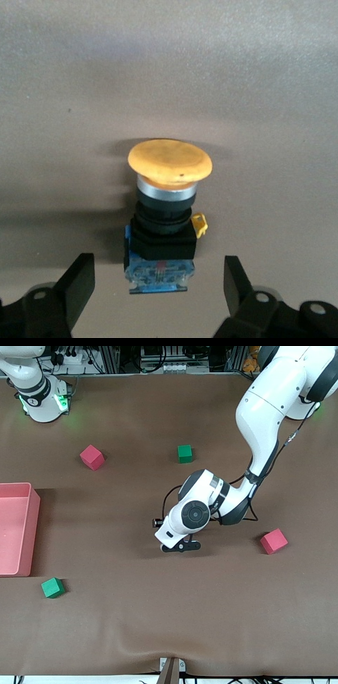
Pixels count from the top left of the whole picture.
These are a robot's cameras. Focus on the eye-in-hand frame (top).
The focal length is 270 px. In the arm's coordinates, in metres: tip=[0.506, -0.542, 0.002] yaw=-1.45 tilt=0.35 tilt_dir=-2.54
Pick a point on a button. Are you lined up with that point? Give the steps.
Button: at (163, 225)
Spot straight below the gripper: (158, 275)
Error right in the image ≈ 0.002 m
Error up in the image ≈ 0.048 m
Image right, in the arm's axes = (cos(yaw), sin(yaw)) = (cos(-1.45), sin(-1.45)) = (0.121, -0.993)
Image up, in the arm's axes = (-sin(yaw), cos(yaw)) = (0.993, 0.121)
Move = error right × image right + error up × image up = 0.002 × (0.121, -0.993) + 0.048 × (0.993, 0.121) = (0.048, 0.004) m
Goal = tip + move = (0.506, -0.542) + (0.048, 0.004) = (0.554, -0.538) m
Length of the move = √(0.048² + 0.004²) = 0.048 m
Lined up (within 0.02 m)? 0.048 ≥ 0.02, so no
